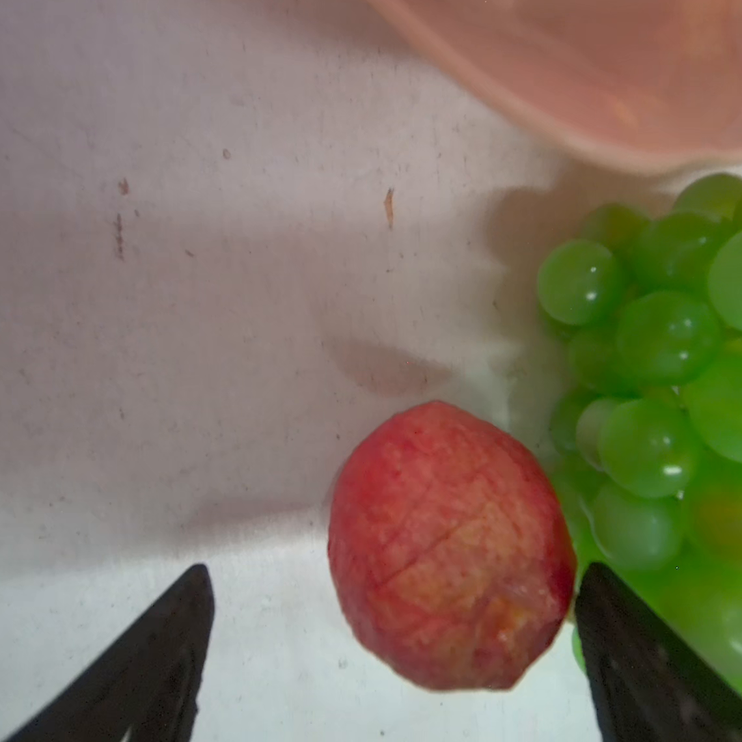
Query: where's the red apple from the tool tip, lateral vertical and depth
Result: Right by 1.2 centimeters / up by 1.6 centimeters / back by 0.3 centimeters.
